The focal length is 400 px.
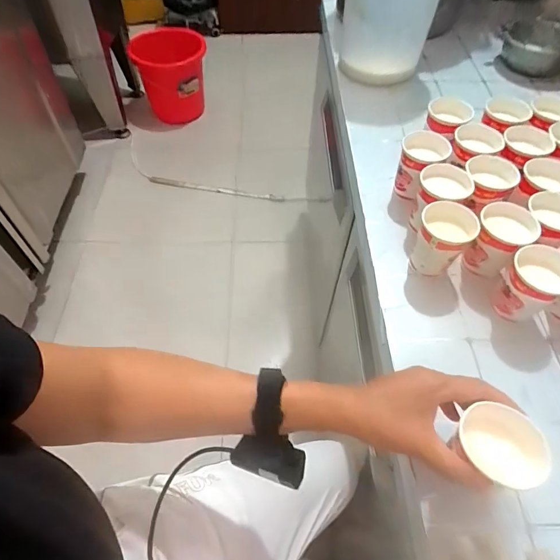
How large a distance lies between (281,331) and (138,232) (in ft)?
2.63

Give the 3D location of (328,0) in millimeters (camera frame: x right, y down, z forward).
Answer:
(130, -756, 1103)

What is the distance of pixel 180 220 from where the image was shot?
183.0 cm

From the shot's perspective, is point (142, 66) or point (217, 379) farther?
point (142, 66)

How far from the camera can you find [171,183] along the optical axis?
6.011 feet

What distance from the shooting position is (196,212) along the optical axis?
180.3cm

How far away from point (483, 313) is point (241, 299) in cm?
132.6

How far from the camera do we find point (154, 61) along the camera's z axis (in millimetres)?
1777

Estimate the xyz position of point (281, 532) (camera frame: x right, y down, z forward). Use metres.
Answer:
(0.001, 0.343, 0.527)

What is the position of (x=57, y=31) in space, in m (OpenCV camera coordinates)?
(-1.032, -1.142, 1.826)

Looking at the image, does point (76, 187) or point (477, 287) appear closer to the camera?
point (477, 287)

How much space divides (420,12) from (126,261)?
4.409 feet

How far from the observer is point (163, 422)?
1.184 feet

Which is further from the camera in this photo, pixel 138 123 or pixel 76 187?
pixel 138 123

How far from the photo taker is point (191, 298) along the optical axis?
1774 mm

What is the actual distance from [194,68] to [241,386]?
1809 mm

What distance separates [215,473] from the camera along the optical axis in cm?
53.6

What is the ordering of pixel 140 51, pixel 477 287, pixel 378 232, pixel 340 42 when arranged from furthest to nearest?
1. pixel 140 51
2. pixel 340 42
3. pixel 378 232
4. pixel 477 287

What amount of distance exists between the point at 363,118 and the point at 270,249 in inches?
32.95

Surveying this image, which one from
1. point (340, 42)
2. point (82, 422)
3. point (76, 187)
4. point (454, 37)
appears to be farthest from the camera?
point (76, 187)

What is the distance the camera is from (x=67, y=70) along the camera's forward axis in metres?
2.04

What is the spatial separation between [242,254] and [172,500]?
125.4 cm

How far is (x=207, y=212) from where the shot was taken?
1.78m
